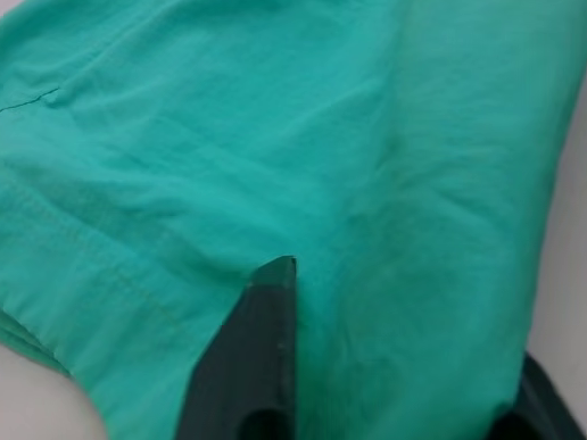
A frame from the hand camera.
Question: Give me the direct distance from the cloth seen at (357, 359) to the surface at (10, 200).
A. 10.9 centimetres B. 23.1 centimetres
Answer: A.

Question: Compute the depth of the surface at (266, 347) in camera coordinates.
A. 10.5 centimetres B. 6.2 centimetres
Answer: B.

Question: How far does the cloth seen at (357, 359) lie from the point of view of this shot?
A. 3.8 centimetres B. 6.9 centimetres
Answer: B.

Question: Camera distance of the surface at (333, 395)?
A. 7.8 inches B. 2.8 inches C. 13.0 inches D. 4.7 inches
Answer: B.

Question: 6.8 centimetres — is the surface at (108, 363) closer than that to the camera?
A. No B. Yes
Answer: A.

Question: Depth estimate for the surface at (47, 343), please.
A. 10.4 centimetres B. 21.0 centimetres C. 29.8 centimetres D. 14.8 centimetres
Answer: A.

